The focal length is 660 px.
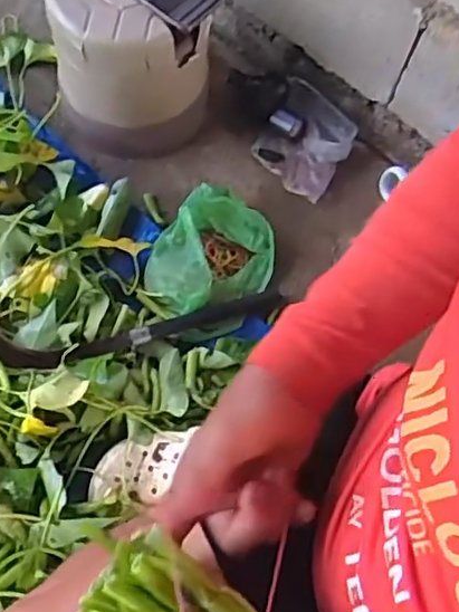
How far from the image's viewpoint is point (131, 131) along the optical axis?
107.8 cm

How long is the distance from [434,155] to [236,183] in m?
0.598

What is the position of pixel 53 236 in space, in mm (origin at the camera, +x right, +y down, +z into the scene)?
(-260, -103, 958)

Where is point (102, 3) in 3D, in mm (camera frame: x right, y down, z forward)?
(-180, -428, 912)

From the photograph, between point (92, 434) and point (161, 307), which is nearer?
point (92, 434)

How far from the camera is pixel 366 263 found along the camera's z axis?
0.490 metres

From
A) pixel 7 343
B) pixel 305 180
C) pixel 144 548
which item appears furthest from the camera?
pixel 305 180

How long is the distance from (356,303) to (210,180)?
64.9 centimetres

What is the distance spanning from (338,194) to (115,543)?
0.773m

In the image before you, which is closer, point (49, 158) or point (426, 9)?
point (426, 9)

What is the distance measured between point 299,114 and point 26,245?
0.504 metres

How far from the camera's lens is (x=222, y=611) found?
0.414m

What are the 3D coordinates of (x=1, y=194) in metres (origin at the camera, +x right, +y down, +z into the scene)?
(-0.352, -0.172, 0.998)

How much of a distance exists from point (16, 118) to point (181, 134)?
269 millimetres

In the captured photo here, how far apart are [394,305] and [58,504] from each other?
0.517m

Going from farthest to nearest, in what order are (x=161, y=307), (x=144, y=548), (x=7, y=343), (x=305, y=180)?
(x=305, y=180) > (x=161, y=307) > (x=7, y=343) > (x=144, y=548)

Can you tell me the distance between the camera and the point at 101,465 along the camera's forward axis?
852 mm

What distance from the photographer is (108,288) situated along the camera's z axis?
3.229 feet

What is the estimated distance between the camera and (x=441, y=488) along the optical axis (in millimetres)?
340

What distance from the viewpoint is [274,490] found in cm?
45.6

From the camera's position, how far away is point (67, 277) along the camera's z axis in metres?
0.950

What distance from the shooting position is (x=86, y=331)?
0.908 m
